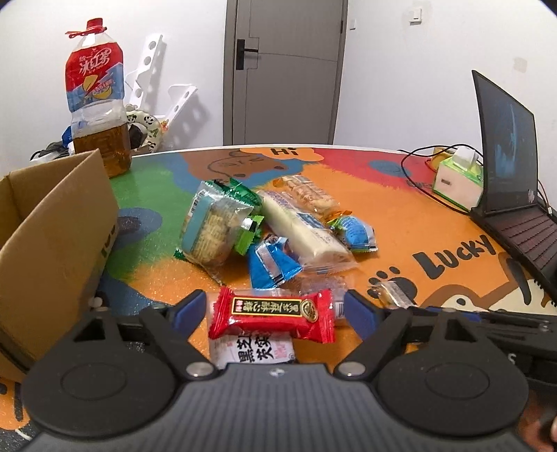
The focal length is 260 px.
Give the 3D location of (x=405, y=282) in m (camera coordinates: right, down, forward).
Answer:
(0.122, 0.047, 0.221)

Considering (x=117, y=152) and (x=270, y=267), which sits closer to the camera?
(x=270, y=267)

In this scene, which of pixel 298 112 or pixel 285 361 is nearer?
pixel 285 361

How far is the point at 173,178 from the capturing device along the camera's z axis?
37.6cm

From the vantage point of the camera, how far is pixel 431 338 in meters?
0.071

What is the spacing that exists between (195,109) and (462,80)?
1617mm

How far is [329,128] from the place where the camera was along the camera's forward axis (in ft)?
6.221

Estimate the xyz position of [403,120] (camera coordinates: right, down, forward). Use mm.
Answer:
(656, -574, 1126)

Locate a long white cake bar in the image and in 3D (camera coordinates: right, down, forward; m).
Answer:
(303,229), at (0.024, -0.002, 0.229)

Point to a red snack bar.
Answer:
(272, 315)

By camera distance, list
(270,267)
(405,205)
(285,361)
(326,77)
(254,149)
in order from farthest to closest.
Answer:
(326,77), (254,149), (405,205), (270,267), (285,361)

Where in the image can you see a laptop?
(508, 195)

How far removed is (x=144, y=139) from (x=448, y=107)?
163.3 cm

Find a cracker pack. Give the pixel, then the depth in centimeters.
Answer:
[212,226], 19.6 centimeters

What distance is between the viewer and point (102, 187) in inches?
7.89

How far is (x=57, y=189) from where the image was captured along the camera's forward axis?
0.422 feet

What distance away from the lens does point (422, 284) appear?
21.9 centimetres

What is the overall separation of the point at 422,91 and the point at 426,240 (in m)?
1.068

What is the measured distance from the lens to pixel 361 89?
4.719 ft

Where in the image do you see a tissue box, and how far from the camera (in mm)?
(458, 181), 351 mm

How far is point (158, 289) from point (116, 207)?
0.342 ft

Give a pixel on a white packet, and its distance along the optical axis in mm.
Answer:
[251, 351], 130 mm

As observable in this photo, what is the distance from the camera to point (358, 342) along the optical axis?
0.555 feet
